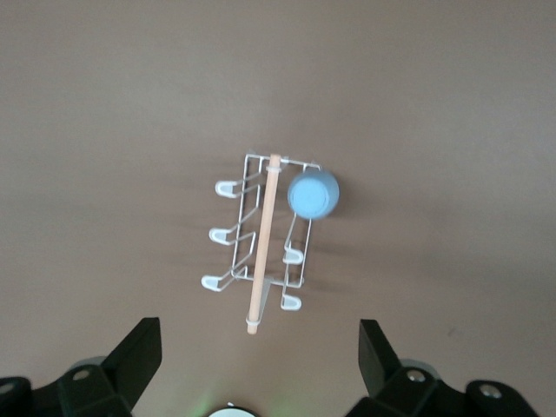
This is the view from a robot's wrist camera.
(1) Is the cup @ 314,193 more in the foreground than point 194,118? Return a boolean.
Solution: True
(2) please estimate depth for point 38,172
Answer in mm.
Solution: About 641 millimeters
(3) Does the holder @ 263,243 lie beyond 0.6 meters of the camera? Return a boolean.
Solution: False
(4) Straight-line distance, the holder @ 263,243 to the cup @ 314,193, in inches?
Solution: About 3.7 inches
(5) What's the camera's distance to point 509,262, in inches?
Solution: About 23.4 inches
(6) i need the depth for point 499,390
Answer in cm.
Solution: About 9.5 centimeters
